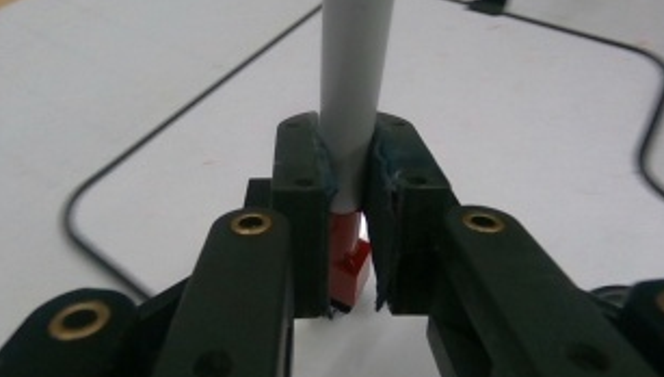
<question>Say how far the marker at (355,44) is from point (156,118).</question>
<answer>14.0 cm</answer>
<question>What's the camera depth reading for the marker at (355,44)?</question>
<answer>8.4 cm</answer>
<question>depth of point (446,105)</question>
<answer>19.2 cm</answer>
